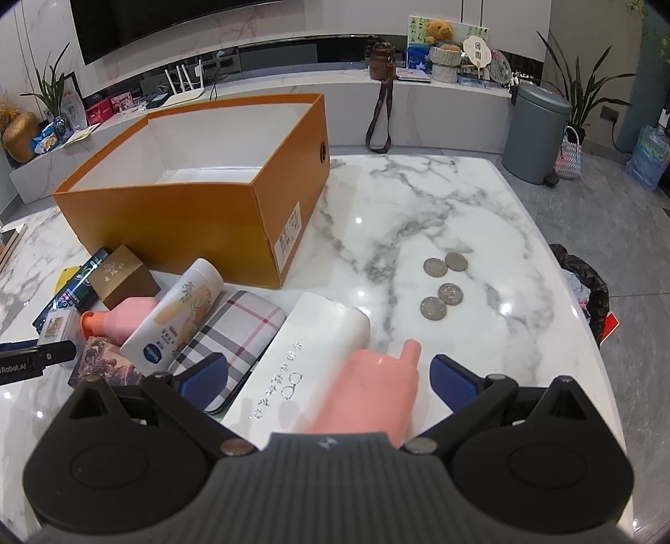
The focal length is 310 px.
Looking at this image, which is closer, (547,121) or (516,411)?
(516,411)

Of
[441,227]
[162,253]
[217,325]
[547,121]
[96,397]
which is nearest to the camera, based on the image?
[96,397]

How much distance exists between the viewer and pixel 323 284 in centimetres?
29.0

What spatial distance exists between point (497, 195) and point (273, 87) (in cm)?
108.1

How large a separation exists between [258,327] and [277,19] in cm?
144.4

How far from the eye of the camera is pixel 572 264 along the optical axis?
46.2 centimetres

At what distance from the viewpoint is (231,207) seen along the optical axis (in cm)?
21.6

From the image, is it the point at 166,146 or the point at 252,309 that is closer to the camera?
the point at 252,309

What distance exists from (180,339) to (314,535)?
0.237 metres

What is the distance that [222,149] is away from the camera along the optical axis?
40.9 centimetres

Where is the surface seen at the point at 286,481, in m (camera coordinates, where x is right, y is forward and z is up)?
(-0.007, 0.045, -0.034)

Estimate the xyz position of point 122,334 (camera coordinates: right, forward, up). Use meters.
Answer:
(-0.175, 0.221, -0.044)

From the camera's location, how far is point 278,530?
0.114ft

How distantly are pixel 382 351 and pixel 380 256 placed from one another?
4.07 inches

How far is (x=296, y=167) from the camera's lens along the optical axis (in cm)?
27.6

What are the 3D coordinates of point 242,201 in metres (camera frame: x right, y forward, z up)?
(-0.061, 0.209, 0.057)

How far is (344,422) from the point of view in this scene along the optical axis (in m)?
0.163

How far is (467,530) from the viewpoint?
0.106ft

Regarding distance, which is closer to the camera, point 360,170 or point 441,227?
point 441,227

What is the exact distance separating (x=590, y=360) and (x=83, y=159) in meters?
2.063

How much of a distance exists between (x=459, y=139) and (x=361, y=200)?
1132 millimetres

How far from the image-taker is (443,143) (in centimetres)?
123.4

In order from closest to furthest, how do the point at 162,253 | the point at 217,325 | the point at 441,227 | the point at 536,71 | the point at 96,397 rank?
the point at 96,397 < the point at 217,325 < the point at 162,253 < the point at 441,227 < the point at 536,71
